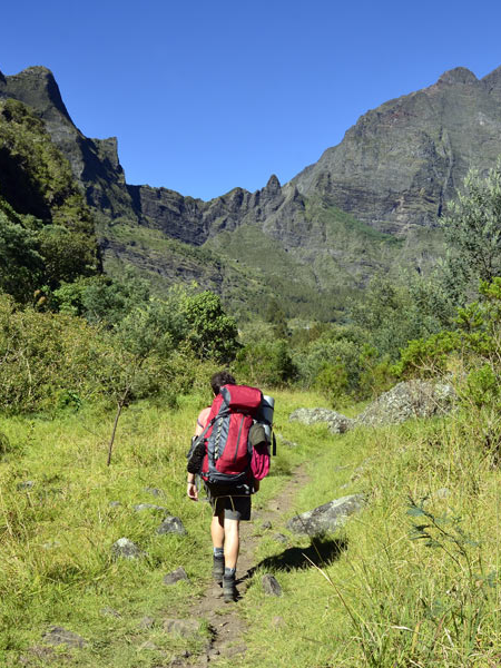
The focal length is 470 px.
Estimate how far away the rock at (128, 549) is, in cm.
543.0
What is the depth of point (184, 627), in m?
4.12
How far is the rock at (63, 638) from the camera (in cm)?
377.3
